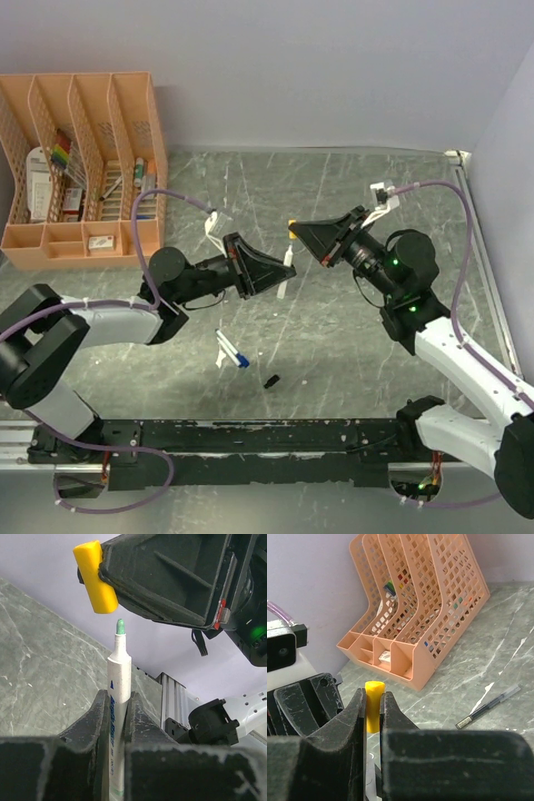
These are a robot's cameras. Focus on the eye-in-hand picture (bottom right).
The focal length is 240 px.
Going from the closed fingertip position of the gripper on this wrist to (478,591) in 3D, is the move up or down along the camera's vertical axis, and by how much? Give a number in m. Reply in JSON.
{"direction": "up", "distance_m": 0.207}

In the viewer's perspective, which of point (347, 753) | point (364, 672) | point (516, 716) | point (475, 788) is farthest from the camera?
point (364, 672)

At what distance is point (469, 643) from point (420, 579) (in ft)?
0.65

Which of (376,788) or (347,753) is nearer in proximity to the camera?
(347,753)

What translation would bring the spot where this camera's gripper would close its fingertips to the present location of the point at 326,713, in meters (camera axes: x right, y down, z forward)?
(-0.052, 0.023, 0.062)

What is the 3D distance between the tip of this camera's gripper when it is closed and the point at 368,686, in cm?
0.9

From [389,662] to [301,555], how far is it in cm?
41.1

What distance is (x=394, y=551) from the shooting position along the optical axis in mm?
664

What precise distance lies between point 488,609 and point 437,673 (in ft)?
0.70

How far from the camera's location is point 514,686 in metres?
0.43

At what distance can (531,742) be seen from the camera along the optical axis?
1.186 feet

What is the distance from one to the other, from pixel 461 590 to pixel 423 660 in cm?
19.3

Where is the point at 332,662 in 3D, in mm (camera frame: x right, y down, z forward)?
(-236, -16, 821)

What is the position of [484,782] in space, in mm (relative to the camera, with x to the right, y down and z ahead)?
(11, 15, 32)

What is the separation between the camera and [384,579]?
2.351 feet

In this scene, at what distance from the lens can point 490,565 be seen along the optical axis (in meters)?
0.65

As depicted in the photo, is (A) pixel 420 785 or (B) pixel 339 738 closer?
(A) pixel 420 785

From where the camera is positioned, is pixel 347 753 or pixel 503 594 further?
pixel 503 594

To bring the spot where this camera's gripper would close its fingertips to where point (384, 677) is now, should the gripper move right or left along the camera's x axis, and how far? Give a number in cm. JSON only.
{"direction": "left", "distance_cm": 3.2}

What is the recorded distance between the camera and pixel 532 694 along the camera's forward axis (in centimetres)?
40.8

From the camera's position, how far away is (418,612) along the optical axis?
61.6 centimetres

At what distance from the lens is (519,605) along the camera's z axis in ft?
1.84

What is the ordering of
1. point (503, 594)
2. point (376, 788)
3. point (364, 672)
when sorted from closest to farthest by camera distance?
point (376, 788)
point (503, 594)
point (364, 672)

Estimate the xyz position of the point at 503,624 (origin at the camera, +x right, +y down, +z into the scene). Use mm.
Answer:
(227, -94, 546)

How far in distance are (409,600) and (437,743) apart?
70.5 cm

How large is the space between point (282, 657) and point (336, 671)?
2.075 ft

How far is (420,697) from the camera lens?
1.767 ft
